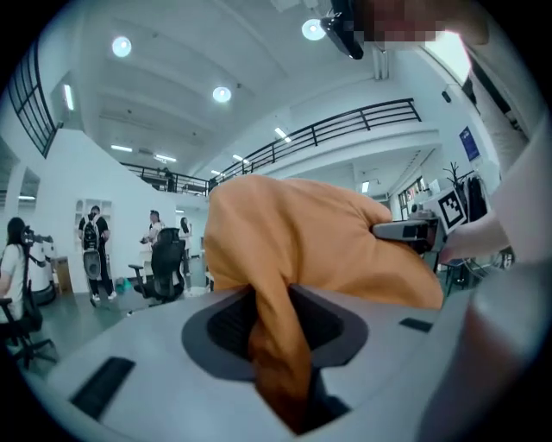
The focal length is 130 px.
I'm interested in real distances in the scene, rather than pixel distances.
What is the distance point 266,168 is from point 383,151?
2.790m

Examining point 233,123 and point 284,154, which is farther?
point 233,123

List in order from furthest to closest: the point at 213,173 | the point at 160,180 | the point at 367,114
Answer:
the point at 213,173, the point at 160,180, the point at 367,114

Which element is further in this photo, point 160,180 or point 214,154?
point 214,154

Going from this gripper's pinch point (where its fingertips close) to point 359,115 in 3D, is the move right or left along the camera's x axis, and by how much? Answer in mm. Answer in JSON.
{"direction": "right", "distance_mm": 1977}

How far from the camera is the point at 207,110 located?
4.024m

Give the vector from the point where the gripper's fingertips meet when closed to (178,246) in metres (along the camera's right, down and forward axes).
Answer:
(-1.151, 0.247, 1.203)

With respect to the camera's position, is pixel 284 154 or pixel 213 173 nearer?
pixel 284 154

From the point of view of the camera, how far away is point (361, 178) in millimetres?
3651

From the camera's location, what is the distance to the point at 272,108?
3495 millimetres

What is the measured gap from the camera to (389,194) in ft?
18.934

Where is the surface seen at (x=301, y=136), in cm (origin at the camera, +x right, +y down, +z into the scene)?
(69.2, -223.0, 306.0)

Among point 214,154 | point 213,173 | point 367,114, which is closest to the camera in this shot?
point 367,114

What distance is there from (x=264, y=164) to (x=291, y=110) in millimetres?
1946

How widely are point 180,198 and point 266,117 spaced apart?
4.358 metres

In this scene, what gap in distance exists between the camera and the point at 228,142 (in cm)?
481.1

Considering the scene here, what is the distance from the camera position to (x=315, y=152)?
262.5 cm

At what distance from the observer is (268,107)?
3.571 metres

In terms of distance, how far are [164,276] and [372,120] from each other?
4.643 meters

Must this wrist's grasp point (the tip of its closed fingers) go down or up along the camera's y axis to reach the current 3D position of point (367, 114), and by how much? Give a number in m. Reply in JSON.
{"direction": "up", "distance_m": 2.555}

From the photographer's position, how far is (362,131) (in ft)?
7.510

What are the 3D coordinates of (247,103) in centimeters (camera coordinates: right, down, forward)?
(-106.5, -461.1, 400.1)

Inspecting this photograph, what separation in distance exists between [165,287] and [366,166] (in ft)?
16.003

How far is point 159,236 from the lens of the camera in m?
1.108

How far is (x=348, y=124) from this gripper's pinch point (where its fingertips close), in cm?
379.8

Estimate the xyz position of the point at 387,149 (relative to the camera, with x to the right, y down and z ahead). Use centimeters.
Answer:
(219.7, -139.6, 188.4)

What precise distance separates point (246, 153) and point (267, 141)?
1.540 meters
